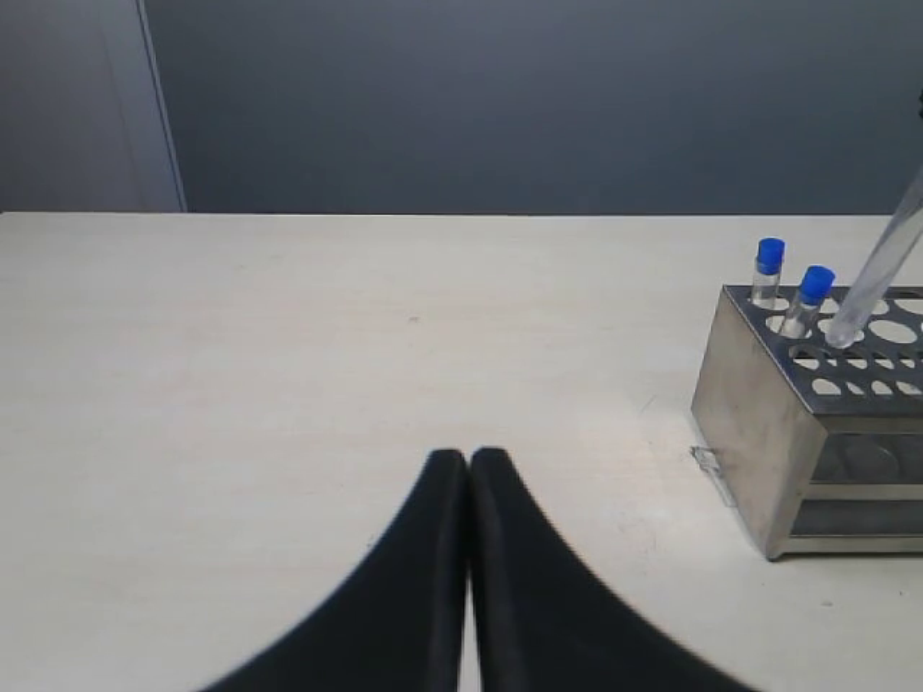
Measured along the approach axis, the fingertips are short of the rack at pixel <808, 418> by 17.3 cm.
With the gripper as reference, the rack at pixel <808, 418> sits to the right.
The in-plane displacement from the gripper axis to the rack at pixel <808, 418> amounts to 14.9 cm to the right and 7.9 cm down.
